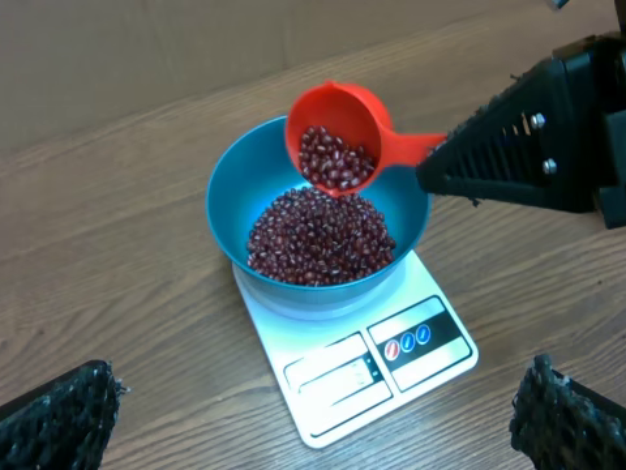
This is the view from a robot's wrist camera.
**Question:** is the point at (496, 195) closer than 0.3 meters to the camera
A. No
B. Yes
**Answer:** B. Yes

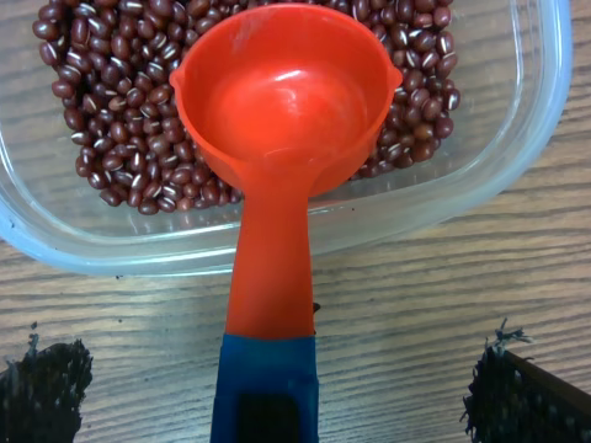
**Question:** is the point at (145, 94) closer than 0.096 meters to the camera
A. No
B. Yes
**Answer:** A. No

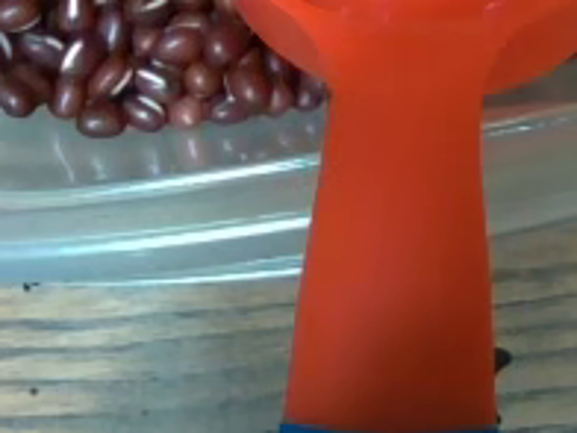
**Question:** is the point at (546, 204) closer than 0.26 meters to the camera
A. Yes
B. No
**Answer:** A. Yes

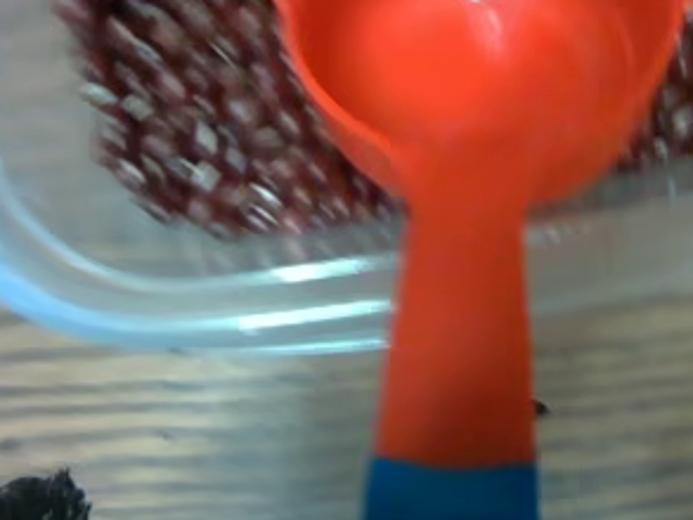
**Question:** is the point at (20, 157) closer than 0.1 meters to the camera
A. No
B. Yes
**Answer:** A. No

